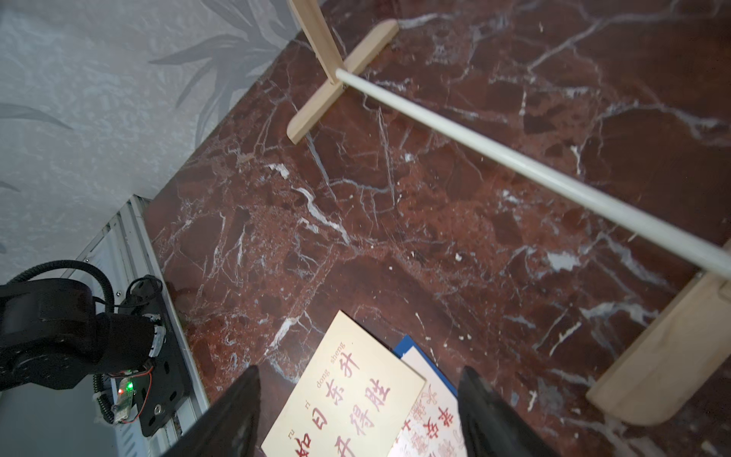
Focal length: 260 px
How much should the hand move in the plane normal to the approach direction to point right at the white dowel at pixel (584,197) (inches)?

6.9 to the right, then 0.8 up

how much further forward from the fingertips to the white dowel at pixel (584,197)
[inches] Number only.

5.0

